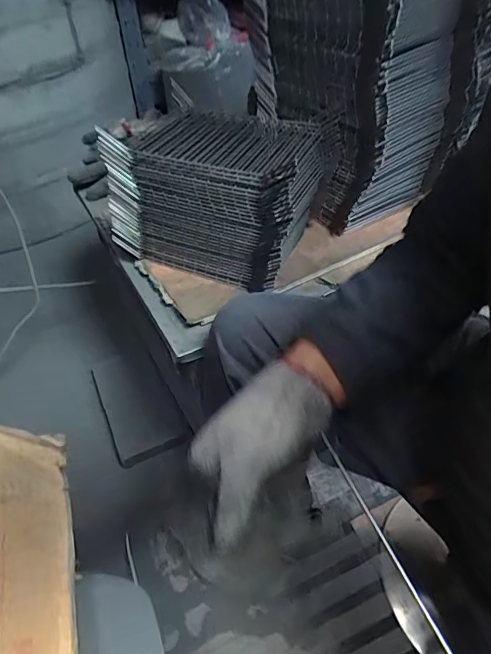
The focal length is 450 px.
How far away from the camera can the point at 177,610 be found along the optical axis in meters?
0.814

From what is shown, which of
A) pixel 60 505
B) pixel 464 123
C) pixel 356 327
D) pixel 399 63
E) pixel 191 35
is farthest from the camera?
pixel 191 35

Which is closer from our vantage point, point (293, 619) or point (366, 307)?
point (366, 307)

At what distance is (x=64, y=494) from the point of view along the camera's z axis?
0.242m

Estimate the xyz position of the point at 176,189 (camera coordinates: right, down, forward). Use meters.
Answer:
(-0.100, -0.199, 0.644)

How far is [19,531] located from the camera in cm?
21.1

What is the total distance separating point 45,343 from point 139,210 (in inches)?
24.71

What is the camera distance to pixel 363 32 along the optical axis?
0.635 m

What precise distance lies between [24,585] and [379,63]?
28.28 inches

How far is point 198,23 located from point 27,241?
1.344 metres

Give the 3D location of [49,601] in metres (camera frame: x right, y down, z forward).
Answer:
(-0.087, 0.122, 0.198)

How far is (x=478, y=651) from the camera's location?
75.0cm

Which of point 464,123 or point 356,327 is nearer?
point 356,327

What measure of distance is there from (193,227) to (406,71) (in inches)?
15.28

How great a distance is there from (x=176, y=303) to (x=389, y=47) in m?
0.465

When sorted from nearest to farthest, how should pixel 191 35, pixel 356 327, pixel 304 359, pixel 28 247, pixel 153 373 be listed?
pixel 304 359, pixel 356 327, pixel 153 373, pixel 28 247, pixel 191 35

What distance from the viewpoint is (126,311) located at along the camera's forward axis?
1.090 m

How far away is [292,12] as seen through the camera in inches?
28.89

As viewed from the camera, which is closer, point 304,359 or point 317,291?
point 304,359

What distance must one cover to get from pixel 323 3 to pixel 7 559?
0.788 m

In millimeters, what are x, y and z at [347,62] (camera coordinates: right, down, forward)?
(155, -403, 677)

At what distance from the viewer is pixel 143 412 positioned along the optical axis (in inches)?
41.01

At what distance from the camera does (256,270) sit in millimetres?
666
